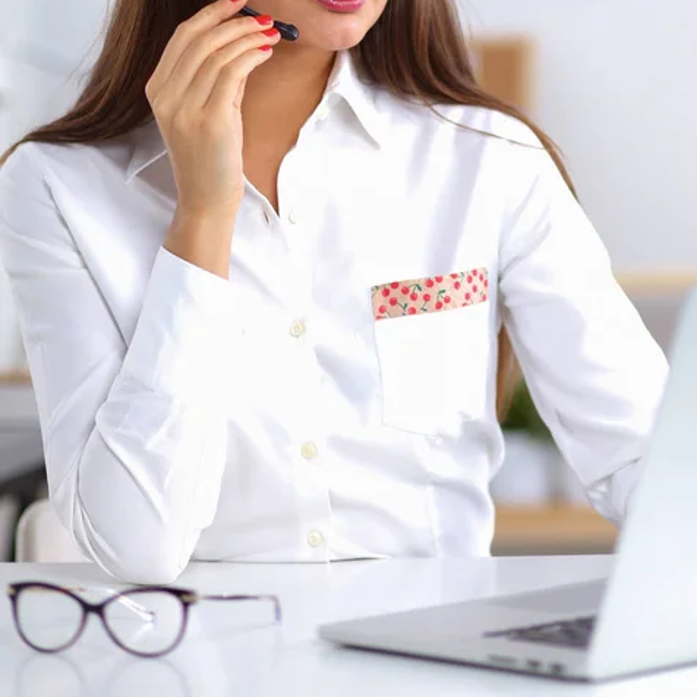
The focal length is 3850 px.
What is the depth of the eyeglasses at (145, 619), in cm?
304.6
